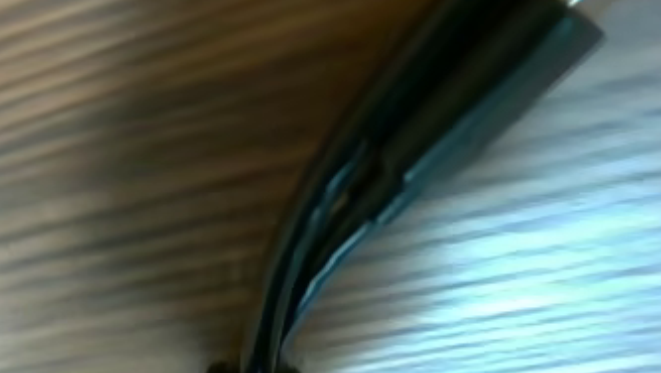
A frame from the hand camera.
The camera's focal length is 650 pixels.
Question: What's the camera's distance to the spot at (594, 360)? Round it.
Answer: approximately 0.09 meters

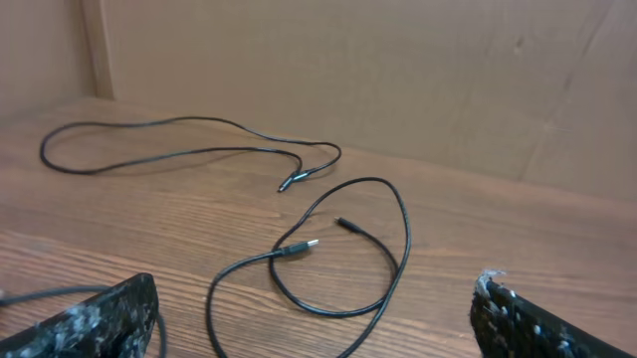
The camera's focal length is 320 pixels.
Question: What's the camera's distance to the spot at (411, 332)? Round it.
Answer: approximately 0.29 meters

